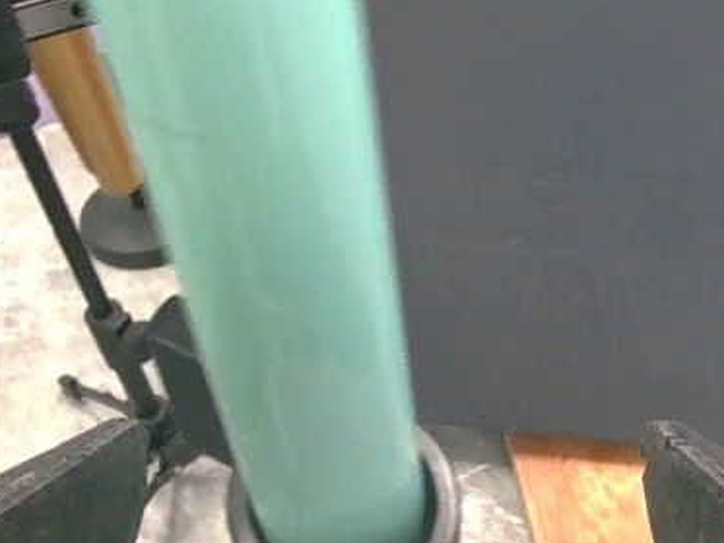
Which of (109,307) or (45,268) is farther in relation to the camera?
(45,268)

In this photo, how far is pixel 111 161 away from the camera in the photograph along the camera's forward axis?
1.550ft

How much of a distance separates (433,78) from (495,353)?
16.2 cm

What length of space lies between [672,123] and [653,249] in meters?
0.068

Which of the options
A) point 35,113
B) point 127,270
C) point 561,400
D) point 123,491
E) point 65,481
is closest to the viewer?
point 65,481

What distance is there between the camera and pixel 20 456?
561 mm

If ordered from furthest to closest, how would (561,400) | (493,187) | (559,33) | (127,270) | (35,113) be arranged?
(127,270)
(561,400)
(493,187)
(559,33)
(35,113)

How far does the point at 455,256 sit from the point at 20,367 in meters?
0.335

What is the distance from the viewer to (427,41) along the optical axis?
17.22 inches

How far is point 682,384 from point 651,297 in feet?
0.194

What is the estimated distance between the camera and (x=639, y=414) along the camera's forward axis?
1.604 feet

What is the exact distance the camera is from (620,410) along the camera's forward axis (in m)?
0.491

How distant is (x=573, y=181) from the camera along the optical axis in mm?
448

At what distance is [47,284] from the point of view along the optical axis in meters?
0.671

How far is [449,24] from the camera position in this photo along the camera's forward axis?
0.432m

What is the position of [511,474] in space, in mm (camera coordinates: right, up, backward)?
(95, -129, -522)

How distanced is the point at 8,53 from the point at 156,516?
1.196ft

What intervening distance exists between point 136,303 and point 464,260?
0.948ft

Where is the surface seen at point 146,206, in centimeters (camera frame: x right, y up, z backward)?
(-17.4, 5.2, -70.4)

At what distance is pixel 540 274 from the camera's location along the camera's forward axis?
0.470 metres

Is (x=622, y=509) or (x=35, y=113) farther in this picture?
(x=622, y=509)

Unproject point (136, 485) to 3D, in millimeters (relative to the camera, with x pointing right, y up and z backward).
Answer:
(-39, -37, -147)

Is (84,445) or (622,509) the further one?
(622,509)
